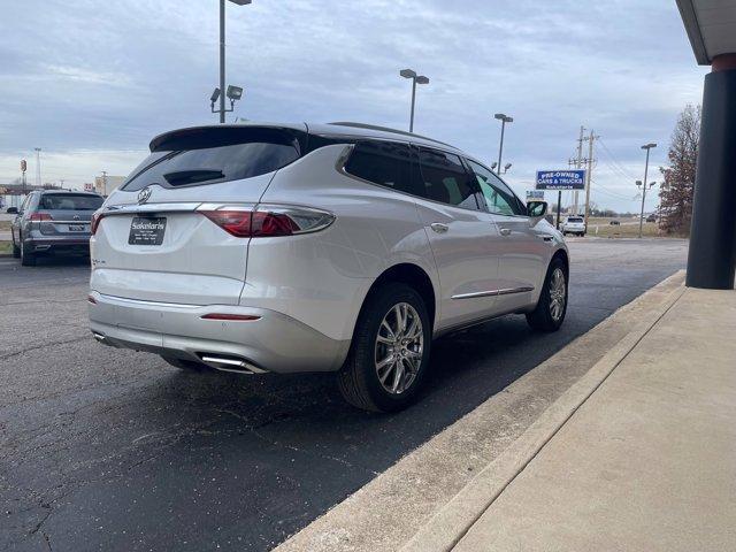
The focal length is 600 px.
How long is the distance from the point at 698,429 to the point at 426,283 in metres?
1.85

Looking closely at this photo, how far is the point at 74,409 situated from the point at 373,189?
2.42 metres

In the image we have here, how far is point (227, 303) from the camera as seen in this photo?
10.4ft

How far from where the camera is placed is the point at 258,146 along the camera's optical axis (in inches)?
139

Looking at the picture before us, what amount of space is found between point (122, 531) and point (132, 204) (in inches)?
77.0

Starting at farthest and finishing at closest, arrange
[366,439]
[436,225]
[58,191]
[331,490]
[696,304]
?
[58,191] > [696,304] > [436,225] > [366,439] > [331,490]

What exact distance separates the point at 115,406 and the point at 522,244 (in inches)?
146

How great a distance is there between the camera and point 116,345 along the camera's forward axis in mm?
3742

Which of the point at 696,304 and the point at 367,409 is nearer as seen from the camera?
the point at 367,409

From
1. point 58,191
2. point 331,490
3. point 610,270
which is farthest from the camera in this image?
point 610,270

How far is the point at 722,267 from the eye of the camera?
997cm

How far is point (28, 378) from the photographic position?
4590 mm

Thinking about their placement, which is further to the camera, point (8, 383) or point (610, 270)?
point (610, 270)

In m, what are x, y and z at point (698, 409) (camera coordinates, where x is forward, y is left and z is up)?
(3.81, -2.09, -0.85)

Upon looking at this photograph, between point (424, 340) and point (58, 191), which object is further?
point (58, 191)

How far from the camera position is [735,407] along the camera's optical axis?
388cm

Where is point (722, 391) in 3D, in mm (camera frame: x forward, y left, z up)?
(4203, -2474, -806)

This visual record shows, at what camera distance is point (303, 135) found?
3.56 metres

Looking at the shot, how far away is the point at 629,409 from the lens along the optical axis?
12.3ft

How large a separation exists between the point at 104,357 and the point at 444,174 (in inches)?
130

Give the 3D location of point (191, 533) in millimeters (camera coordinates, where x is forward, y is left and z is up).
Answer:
(2531, 741, -1079)

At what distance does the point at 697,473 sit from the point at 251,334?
2303 mm

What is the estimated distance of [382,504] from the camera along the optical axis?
2.66 meters
